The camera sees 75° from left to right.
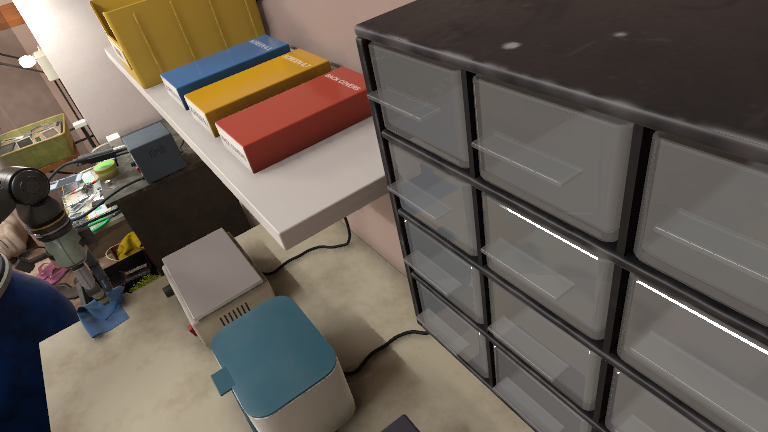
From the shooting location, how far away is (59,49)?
194.7 cm

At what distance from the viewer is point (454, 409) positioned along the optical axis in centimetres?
70.5

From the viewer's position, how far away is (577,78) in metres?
0.209

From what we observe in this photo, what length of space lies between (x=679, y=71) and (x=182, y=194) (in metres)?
1.914

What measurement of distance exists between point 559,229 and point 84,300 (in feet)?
6.840

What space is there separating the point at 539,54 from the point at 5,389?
152.3 centimetres

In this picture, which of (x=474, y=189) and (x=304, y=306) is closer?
(x=474, y=189)

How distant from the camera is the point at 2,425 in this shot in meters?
1.264

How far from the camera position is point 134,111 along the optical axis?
2195mm

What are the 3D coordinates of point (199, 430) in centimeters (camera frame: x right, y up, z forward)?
(-27.8, -32.3, 75.3)

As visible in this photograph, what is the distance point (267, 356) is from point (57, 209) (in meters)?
0.469

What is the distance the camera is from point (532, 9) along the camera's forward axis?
0.933ft

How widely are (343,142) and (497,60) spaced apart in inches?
13.18

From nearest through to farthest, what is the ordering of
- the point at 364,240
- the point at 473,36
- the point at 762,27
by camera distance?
the point at 762,27, the point at 473,36, the point at 364,240

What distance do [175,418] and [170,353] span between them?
5.49 inches

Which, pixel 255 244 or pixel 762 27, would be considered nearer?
pixel 762 27

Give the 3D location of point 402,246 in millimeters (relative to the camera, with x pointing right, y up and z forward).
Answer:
(16, -27, 437)

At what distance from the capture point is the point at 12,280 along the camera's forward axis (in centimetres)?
136.7

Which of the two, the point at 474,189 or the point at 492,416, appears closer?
the point at 474,189

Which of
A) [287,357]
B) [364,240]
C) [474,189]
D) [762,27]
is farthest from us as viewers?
[364,240]

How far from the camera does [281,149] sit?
0.544 meters

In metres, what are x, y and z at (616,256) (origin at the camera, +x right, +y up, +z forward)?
(0.107, -0.019, 0.229)

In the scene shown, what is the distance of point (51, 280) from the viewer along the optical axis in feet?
8.623
